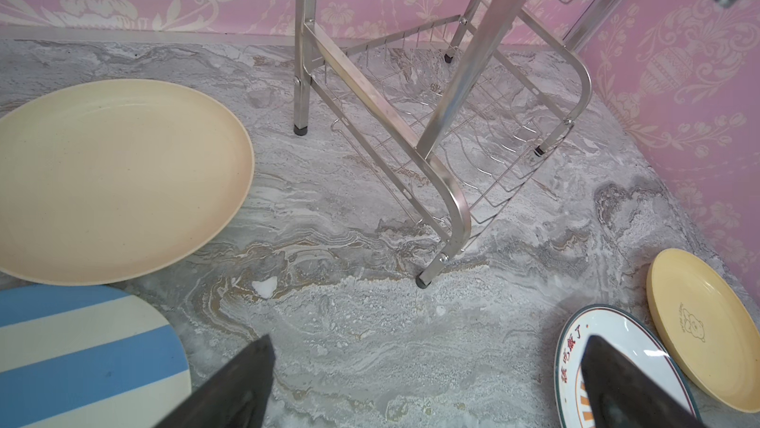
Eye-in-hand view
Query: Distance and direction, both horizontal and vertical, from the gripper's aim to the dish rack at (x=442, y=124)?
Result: Right by 1.3 cm / up by 1.5 cm
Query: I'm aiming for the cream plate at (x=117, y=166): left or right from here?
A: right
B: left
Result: B
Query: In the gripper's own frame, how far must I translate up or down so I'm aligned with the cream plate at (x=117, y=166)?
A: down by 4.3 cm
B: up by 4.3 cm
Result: A
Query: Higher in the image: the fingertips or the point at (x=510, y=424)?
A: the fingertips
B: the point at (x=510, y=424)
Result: A
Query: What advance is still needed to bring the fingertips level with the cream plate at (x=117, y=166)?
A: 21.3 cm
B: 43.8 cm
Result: A
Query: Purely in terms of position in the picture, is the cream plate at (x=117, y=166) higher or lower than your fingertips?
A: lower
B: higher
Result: B
